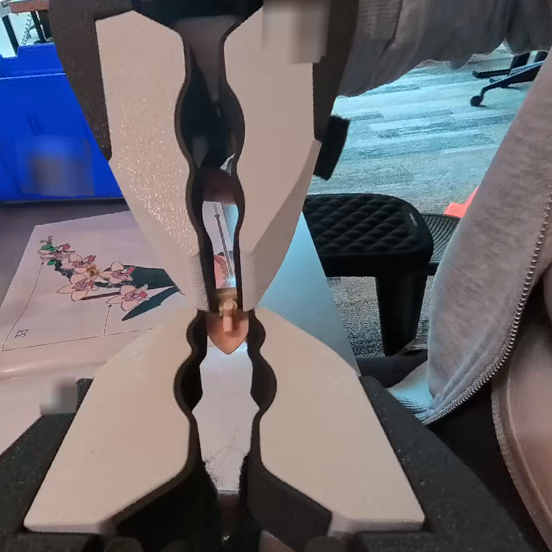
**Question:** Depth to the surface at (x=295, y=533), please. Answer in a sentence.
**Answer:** It's roughly 6.5 centimetres from the lens.

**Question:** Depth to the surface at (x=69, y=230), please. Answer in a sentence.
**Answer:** It's roughly 34.4 centimetres from the lens.

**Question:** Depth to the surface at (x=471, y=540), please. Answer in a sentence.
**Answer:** It's roughly 5.9 centimetres from the lens.

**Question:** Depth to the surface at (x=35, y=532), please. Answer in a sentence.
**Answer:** It's roughly 5.2 centimetres from the lens.

